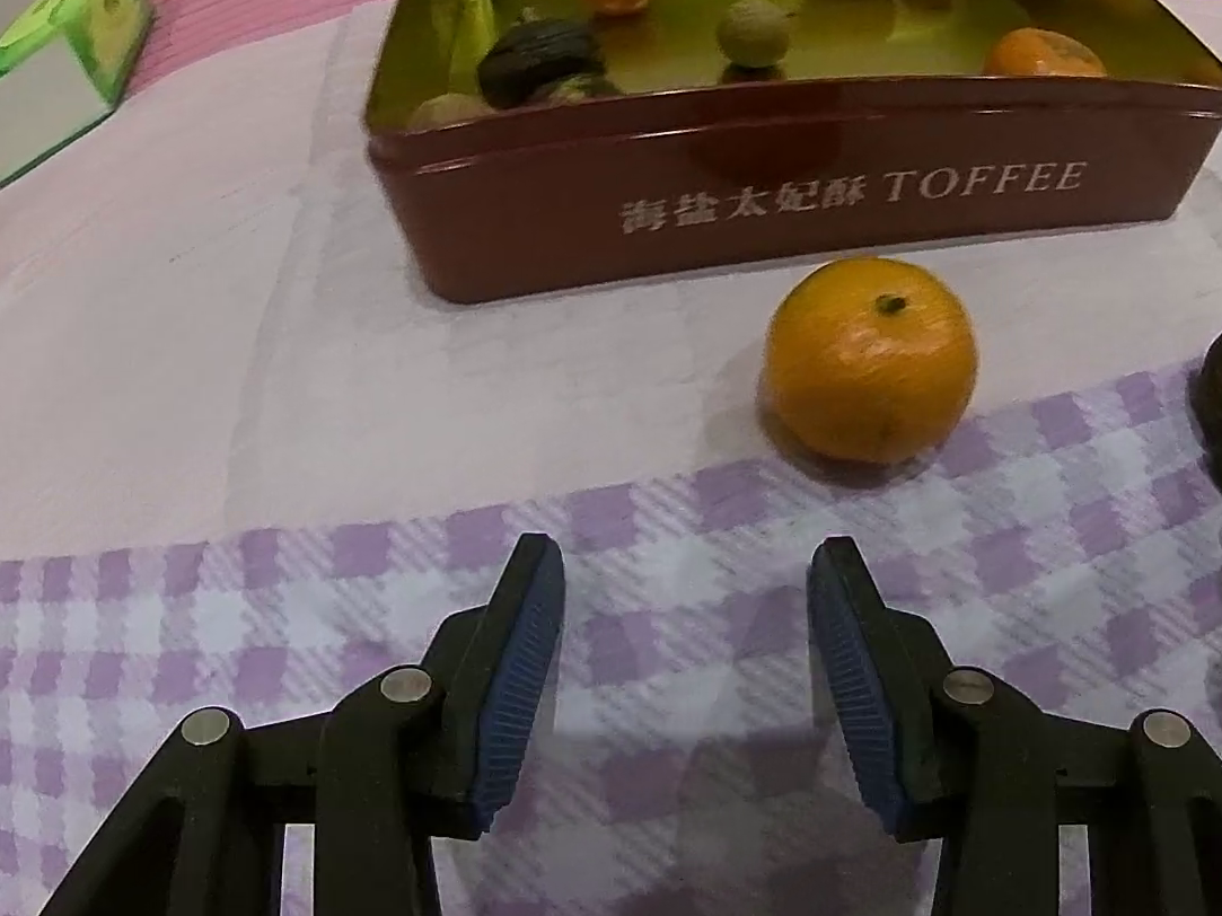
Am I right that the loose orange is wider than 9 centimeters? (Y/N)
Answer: N
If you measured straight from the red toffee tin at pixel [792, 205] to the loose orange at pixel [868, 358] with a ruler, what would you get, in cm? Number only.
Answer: 5.2
